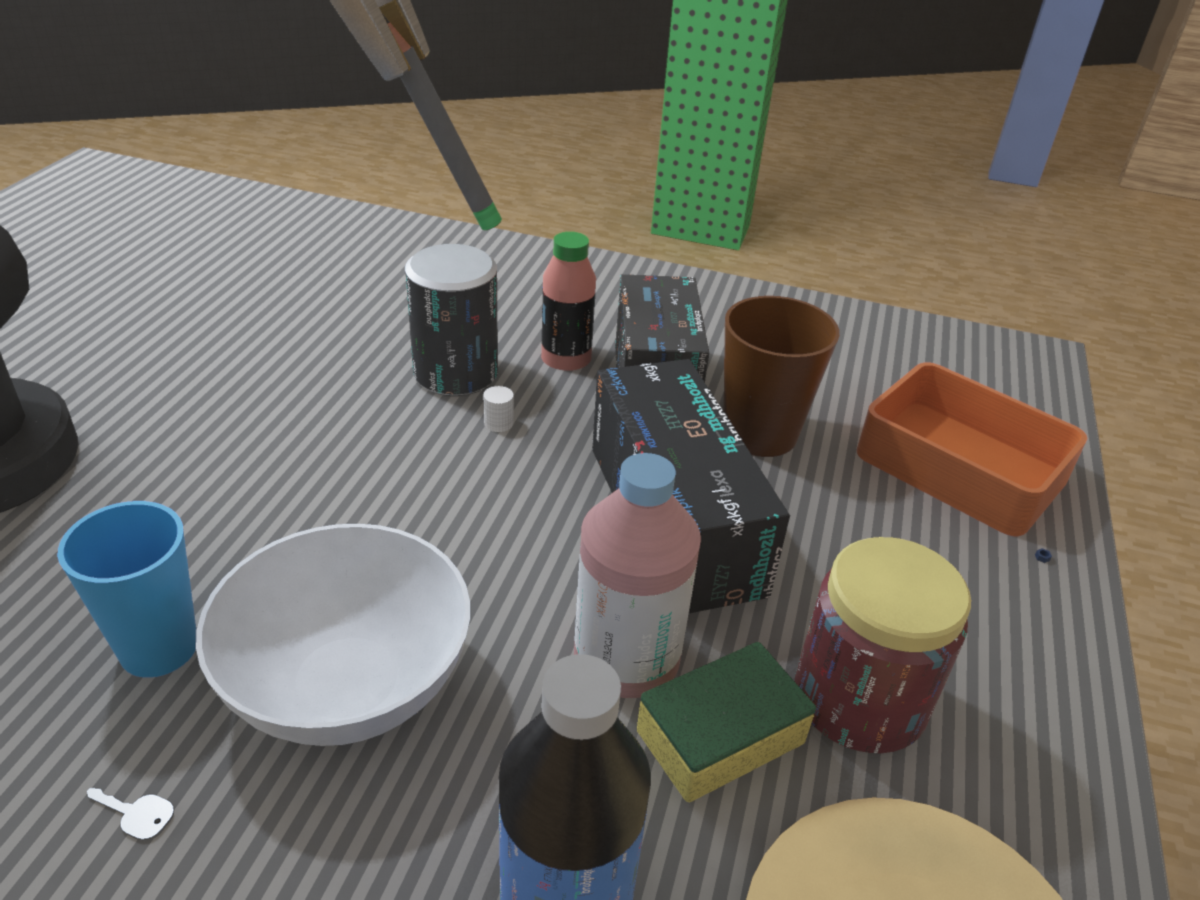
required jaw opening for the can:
7.2 cm
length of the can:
12.5 cm
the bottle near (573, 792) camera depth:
38.3 cm
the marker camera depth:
56.6 cm
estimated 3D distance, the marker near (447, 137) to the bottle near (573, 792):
37.1 cm
